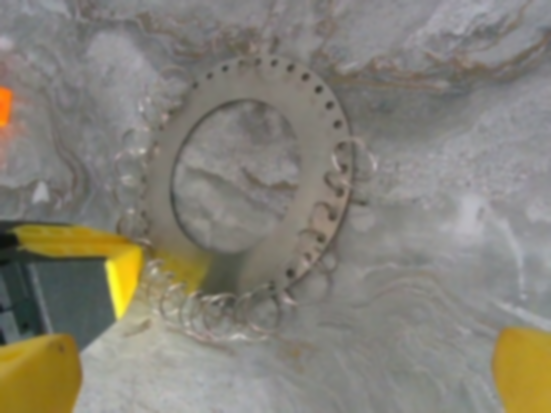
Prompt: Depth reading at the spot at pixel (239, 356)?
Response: 212 mm

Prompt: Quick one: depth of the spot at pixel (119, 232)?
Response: 272 mm

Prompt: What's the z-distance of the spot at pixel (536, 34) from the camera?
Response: 165 mm

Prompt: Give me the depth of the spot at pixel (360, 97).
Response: 201 mm

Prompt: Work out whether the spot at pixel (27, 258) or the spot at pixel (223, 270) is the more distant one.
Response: the spot at pixel (223, 270)

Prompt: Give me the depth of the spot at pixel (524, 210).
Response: 159 mm

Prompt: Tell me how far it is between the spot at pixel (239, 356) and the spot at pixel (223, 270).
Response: 44 mm

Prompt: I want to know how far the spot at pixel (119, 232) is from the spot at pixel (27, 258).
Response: 84 mm

